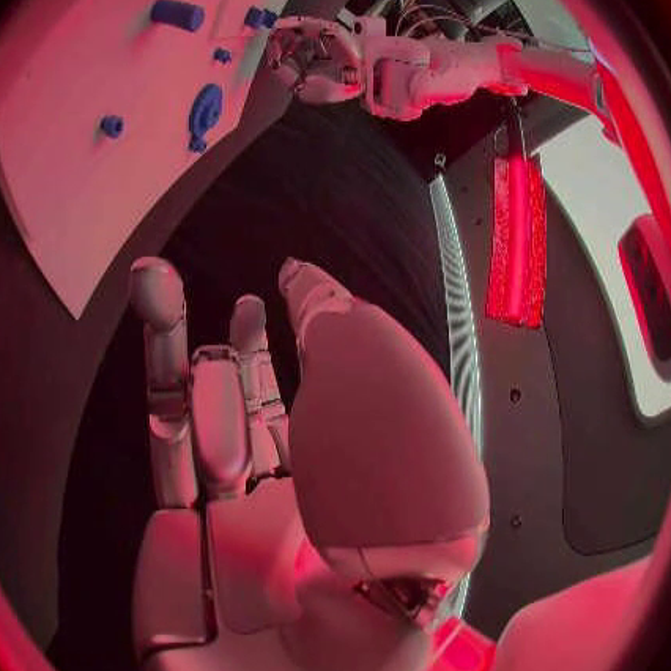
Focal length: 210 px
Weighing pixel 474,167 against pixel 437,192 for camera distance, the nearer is pixel 474,167.
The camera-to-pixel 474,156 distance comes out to 7ft.
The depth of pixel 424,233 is 7ft.
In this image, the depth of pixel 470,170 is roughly 7ft.
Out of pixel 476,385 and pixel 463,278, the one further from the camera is pixel 463,278.
